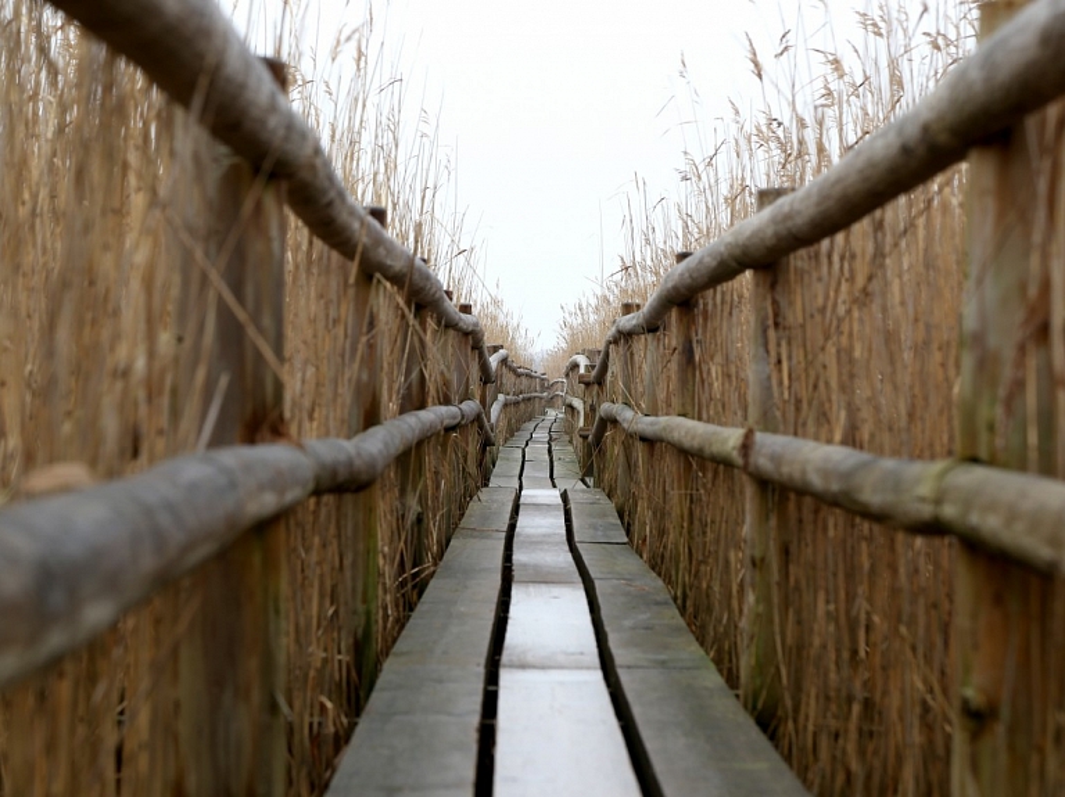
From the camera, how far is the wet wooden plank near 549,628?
3.05 m
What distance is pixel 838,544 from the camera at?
2.33 m
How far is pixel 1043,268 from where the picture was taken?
1.76 m
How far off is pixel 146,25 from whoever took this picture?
1.64 m
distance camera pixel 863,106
2.72 m
